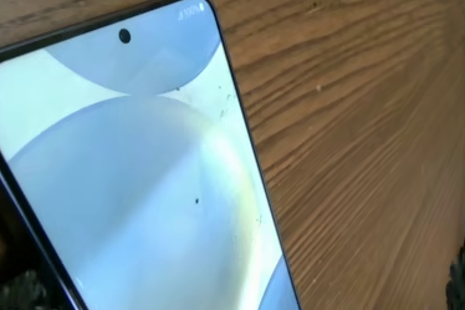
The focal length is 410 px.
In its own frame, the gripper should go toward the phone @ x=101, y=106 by 37 mm to the left and 35 mm up.
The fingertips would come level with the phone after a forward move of 17 mm.
